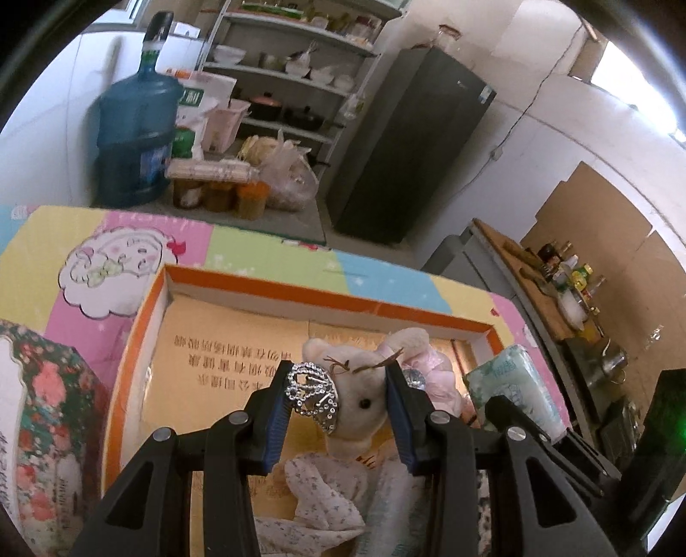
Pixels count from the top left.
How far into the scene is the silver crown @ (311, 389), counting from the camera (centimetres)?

9.9

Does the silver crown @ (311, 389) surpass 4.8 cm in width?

No

